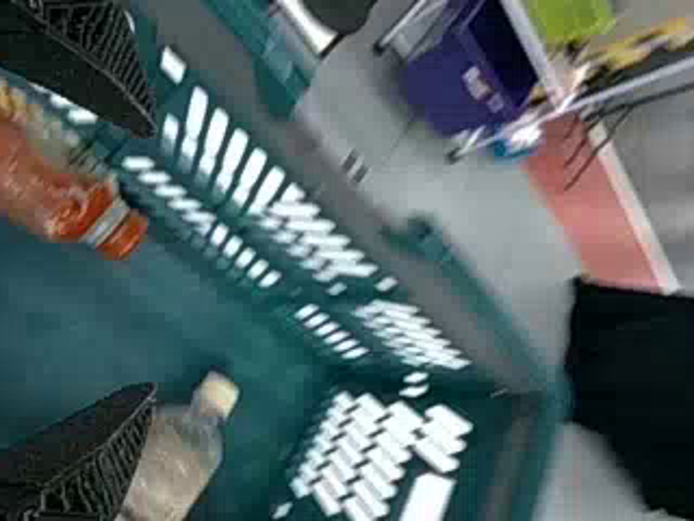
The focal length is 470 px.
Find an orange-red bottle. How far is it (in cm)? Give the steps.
Location: (40, 185)
Edge pixels: (10, 218), (74, 133)
Span in the image = √((74 - 10)² + (218 - 133)²) = 106 px
Physical span ≈ 6.8 cm
Distance from the camera = focal length · physical span / span in the image = 470 · 6.8 / 106 = 30.2 cm
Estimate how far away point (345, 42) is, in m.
1.680
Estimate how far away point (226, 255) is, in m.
0.377
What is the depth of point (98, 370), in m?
0.356
